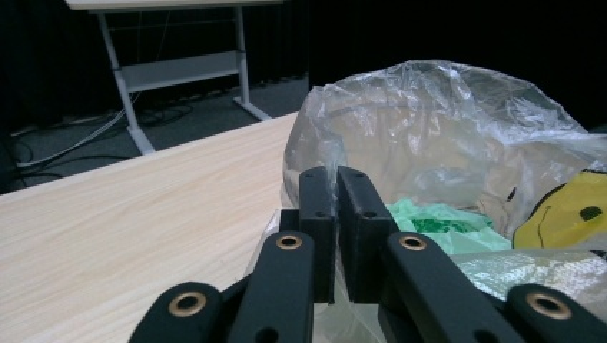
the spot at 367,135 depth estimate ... 8.0 in
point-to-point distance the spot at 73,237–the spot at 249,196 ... 7.3 in
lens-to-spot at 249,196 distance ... 15.0 in
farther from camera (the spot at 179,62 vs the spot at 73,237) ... the spot at 179,62
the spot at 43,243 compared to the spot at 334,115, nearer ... the spot at 334,115
